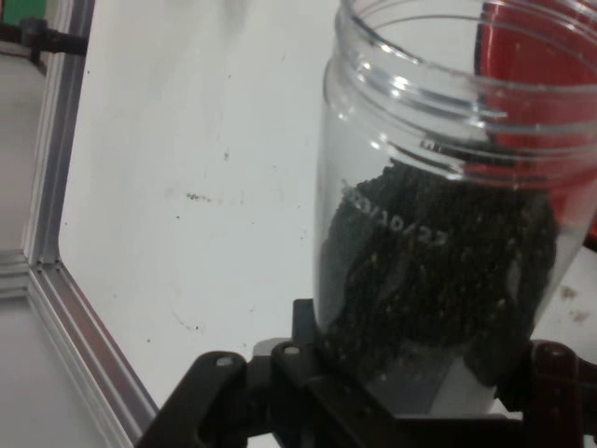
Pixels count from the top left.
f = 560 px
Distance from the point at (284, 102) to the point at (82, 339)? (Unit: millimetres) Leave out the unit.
593

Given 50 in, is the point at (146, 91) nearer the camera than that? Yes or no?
yes

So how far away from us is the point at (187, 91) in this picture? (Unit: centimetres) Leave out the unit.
49.6

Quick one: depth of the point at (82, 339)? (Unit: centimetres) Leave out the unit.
83.6

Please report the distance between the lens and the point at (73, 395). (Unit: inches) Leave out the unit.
31.4

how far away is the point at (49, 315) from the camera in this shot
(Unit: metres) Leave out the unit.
0.886

